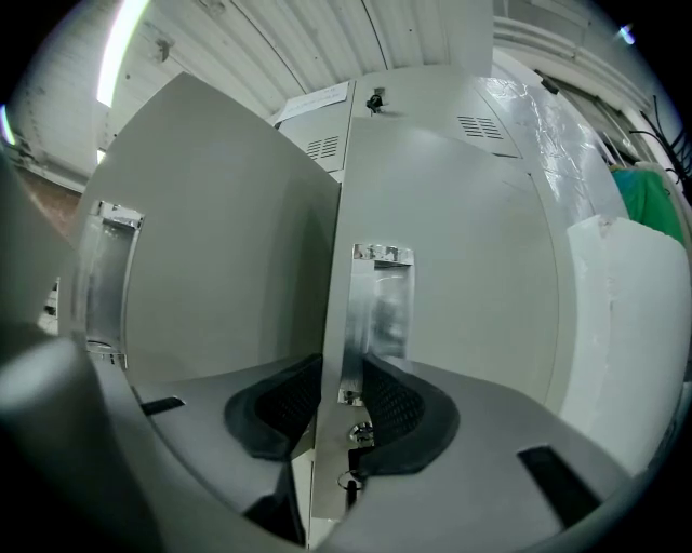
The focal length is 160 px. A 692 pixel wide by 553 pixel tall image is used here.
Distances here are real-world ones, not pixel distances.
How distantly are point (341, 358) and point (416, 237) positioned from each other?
10.1 cm

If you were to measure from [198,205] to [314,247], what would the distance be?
130mm

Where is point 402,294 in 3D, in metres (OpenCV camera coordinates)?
(0.041, 0.015, 0.110)

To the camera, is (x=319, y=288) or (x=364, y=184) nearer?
(x=364, y=184)

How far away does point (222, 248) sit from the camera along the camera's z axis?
11.4 cm

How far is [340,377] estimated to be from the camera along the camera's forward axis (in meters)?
0.101

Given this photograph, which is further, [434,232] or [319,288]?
[319,288]

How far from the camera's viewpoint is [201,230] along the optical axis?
0.328ft

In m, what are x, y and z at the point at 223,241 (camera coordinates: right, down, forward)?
(-0.098, -0.026, 0.115)

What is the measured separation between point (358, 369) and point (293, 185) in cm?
19.5

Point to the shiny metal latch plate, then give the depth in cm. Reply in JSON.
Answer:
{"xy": [381, 308], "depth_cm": 10.9}

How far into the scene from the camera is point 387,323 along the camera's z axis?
108mm

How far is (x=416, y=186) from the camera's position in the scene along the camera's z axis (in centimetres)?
11.9

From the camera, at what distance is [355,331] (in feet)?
0.343

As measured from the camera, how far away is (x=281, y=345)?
0.157m

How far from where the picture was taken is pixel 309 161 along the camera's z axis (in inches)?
7.53

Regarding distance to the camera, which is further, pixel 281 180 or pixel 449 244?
pixel 281 180

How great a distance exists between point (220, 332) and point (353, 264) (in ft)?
0.392
